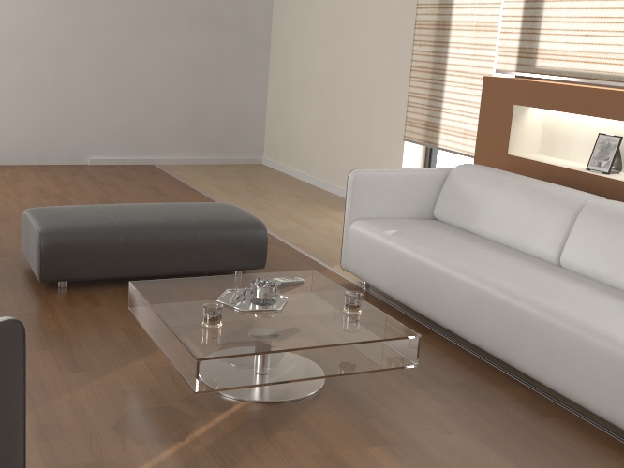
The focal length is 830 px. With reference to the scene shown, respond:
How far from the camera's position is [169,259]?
4.47 meters

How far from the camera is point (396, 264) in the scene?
4330mm

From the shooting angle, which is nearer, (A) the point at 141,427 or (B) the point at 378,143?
(A) the point at 141,427

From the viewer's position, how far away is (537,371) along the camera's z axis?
3.44 metres

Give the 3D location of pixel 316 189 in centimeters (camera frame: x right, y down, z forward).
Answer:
(4, -41, 772)

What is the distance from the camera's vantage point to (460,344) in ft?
13.1

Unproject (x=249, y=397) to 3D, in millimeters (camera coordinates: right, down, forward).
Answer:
(-241, 630, 3209)

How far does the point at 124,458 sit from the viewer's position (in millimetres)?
2701

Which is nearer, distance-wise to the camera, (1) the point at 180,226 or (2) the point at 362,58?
(1) the point at 180,226

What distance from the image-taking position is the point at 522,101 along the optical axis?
17.1 ft

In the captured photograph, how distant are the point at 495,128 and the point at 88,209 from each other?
2.63 meters

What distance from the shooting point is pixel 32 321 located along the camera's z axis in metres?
3.83

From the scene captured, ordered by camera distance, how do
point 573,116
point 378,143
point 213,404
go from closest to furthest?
point 213,404 < point 573,116 < point 378,143

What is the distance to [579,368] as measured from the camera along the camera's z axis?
323 centimetres

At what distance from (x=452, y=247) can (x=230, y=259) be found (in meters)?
1.23

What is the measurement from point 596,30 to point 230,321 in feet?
9.50

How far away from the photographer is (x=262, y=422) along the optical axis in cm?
303

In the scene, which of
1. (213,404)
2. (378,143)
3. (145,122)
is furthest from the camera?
(145,122)

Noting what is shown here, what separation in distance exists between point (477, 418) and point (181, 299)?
4.10 feet

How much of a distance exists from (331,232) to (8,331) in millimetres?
4154

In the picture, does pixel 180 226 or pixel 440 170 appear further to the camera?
pixel 440 170

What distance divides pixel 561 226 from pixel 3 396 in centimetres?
292

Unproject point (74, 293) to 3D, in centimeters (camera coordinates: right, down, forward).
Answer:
(-124, 31, 427)
